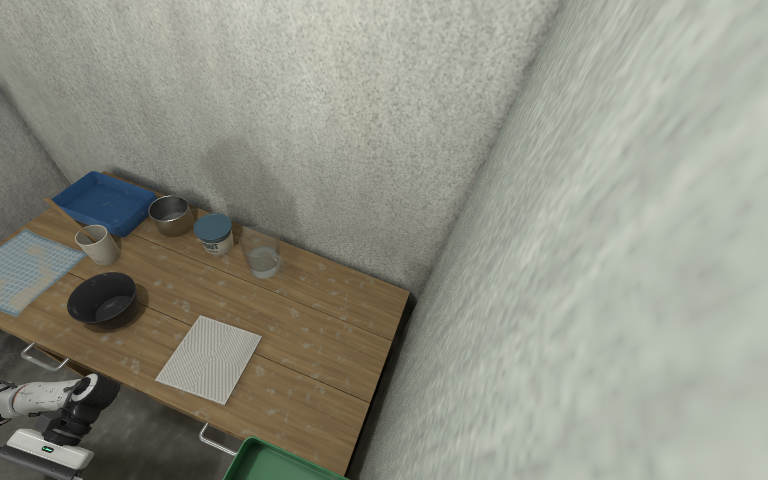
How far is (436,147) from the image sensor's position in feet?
2.58

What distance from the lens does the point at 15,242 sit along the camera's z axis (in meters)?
1.10

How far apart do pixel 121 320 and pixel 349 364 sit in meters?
0.64

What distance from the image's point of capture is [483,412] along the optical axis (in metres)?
0.22

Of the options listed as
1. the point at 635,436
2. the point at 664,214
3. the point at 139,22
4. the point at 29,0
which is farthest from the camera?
the point at 29,0

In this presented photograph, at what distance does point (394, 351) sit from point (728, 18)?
1.55m

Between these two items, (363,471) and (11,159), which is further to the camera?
(11,159)

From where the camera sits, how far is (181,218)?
116.4 cm

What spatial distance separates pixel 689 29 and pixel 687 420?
15.9cm

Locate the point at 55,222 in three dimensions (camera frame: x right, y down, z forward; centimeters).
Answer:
(-110.3, -5.9, 116.5)

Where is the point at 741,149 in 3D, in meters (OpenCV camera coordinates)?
(0.101, -0.026, 0.098)

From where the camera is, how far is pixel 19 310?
973 millimetres

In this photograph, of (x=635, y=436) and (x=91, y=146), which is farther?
(x=91, y=146)

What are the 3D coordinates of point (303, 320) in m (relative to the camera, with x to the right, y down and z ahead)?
(-0.253, 0.253, 1.091)

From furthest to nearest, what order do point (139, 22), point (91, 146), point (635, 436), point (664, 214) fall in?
point (91, 146), point (139, 22), point (664, 214), point (635, 436)

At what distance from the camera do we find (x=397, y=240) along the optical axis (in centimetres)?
106.4

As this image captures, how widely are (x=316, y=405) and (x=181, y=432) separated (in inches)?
39.07

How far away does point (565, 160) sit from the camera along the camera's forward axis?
0.798ft

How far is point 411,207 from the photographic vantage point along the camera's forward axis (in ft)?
3.10

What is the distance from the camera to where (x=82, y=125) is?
46.91 inches

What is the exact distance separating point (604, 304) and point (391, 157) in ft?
2.47

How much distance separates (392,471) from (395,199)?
64.1 centimetres

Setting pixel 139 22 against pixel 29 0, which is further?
pixel 29 0
